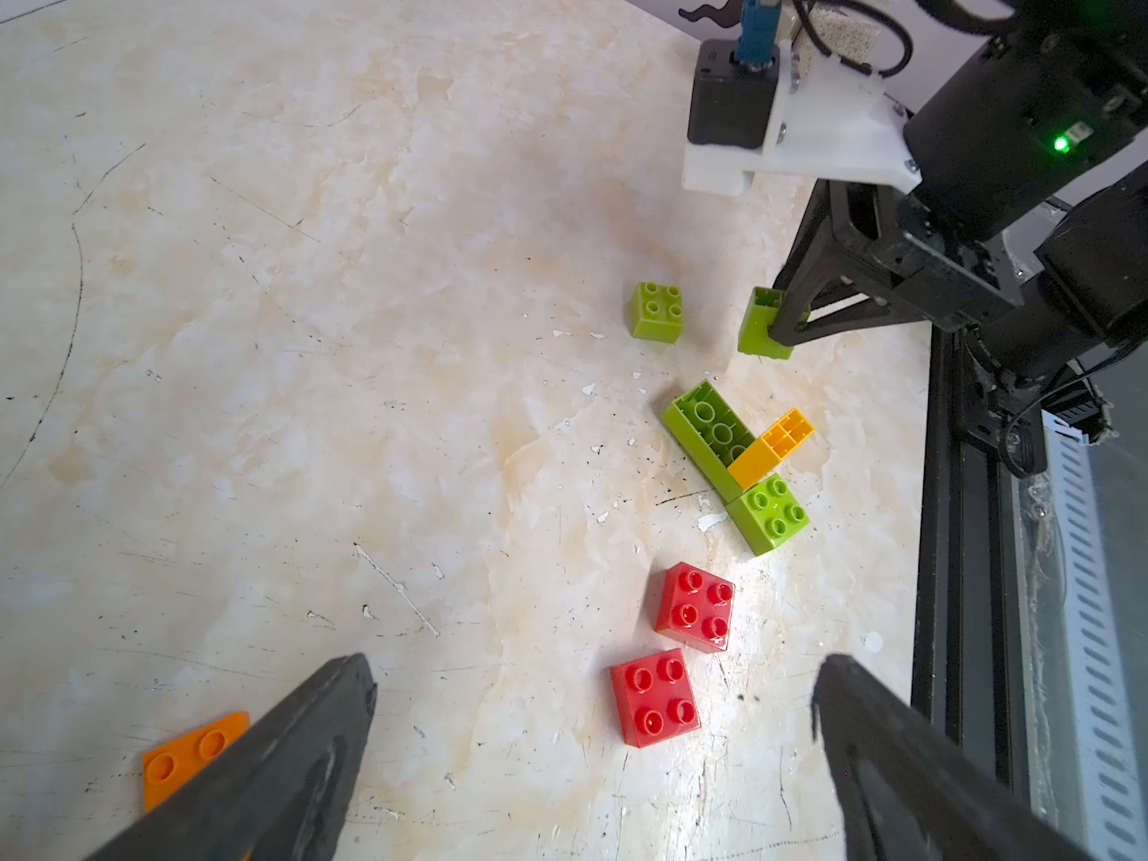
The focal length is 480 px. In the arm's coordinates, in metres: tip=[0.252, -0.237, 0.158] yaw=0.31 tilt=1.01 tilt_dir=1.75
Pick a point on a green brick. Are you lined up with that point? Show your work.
Green brick: at (701, 420)
Spot straight below the gripper: (520, 700)
Gap right in the picture ≈ 0.098 m
Gap up in the picture ≈ 0.137 m
Picture right, in the arm's axes = (cos(yaw), sin(yaw)) = (cos(0.31), sin(0.31)) = (0.952, 0.305)
Picture up, in the arm's axes = (-sin(yaw), cos(yaw)) = (-0.305, 0.952)
Move = gap right × picture right + gap up × picture up = 0.098 × (0.952, 0.305) + 0.137 × (-0.305, 0.952) = (0.052, 0.160) m
Target = tip + move = (0.252, -0.237) + (0.052, 0.160) = (0.304, -0.077) m
Distance to move = √(0.052² + 0.160²) = 0.168 m
Lined up (within 0.02 m)? 0.168 ≥ 0.02, so no
